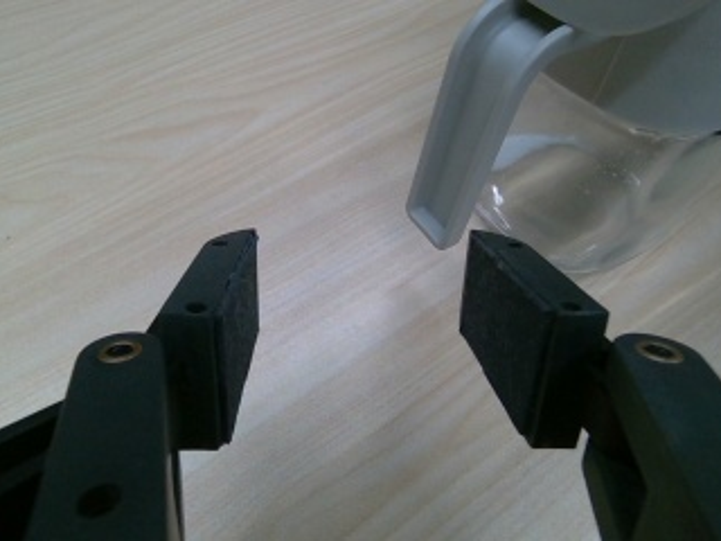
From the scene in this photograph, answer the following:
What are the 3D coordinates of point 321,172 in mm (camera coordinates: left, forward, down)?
(18, 213, -43)

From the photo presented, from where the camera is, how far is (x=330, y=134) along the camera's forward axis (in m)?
0.228

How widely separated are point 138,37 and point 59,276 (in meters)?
0.167

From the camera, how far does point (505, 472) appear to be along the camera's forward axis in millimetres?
144

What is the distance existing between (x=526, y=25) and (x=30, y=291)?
0.177 metres

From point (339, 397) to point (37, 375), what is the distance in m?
0.097

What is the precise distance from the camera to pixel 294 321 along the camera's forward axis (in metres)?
0.168

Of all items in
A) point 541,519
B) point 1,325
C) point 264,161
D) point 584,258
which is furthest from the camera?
point 264,161

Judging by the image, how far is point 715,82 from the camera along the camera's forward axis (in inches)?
4.70

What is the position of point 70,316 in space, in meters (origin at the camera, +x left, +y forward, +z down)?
(0.100, 0.162, 0.016)

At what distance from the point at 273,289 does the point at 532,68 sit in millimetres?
107

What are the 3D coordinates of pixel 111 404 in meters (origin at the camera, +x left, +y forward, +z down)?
(0.032, 0.061, 0.017)

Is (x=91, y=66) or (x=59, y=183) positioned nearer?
(x=59, y=183)

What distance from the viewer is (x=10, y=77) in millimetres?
239

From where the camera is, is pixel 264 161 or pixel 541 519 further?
pixel 264 161

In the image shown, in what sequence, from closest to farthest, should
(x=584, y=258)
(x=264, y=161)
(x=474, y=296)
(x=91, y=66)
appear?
(x=474, y=296) < (x=584, y=258) < (x=264, y=161) < (x=91, y=66)

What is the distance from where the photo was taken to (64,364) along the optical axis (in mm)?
152

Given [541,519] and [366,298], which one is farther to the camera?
[366,298]

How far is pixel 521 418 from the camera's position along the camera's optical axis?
3.46 inches

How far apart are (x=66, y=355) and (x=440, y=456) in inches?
4.85

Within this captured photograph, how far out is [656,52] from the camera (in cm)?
11.6

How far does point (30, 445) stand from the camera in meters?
0.065

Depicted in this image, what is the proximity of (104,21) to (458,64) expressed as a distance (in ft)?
0.815
